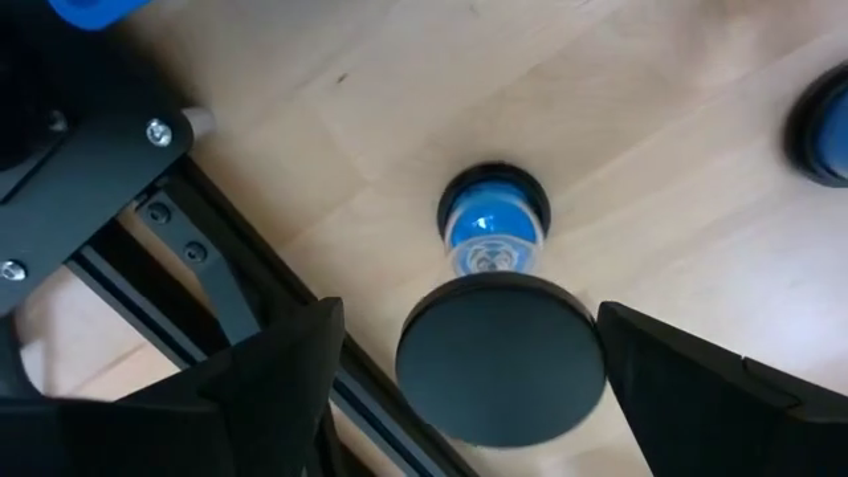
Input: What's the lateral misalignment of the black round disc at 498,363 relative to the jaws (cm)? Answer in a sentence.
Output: That's 0.5 cm right.
